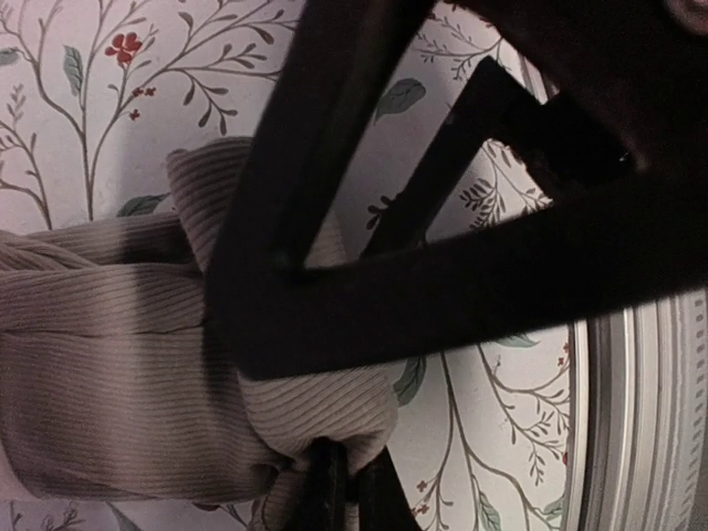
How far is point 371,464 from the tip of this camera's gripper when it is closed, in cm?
1.9

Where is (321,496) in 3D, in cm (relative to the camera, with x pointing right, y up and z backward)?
(-0.6, -4.7, -6.4)

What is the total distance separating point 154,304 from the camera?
92 millimetres

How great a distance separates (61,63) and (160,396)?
13.0 centimetres

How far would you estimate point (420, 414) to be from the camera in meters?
0.12

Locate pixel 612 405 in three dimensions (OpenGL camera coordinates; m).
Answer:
(0.143, -0.080, -0.162)

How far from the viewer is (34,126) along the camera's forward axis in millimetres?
98

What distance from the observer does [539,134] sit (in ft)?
0.28

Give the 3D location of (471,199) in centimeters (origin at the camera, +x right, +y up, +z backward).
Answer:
(4.7, 2.4, -14.1)

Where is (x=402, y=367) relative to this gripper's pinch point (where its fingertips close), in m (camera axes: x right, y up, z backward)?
(0.017, 0.015, -0.030)

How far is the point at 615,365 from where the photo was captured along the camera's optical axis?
0.16m

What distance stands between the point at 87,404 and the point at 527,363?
0.15 meters

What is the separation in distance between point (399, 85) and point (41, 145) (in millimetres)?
140

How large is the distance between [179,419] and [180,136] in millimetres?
89

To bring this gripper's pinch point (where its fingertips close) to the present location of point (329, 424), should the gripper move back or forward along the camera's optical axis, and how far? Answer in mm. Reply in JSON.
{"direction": "back", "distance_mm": 17}

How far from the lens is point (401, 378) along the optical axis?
0.12 metres

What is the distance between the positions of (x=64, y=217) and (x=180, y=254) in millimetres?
47

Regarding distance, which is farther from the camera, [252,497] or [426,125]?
[426,125]

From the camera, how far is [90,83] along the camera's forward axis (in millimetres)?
106

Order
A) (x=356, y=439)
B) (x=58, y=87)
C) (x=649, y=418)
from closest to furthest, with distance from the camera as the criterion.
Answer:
(x=356, y=439), (x=58, y=87), (x=649, y=418)

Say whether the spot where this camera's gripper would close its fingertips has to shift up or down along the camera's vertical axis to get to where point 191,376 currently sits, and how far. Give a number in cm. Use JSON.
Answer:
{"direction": "up", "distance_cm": 2.0}

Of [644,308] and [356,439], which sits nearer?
[356,439]

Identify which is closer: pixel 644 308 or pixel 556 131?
pixel 556 131

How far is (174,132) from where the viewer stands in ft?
0.37

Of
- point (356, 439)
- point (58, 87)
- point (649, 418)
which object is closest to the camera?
point (356, 439)

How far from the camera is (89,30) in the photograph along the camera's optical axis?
0.11 m

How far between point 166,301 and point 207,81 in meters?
0.08
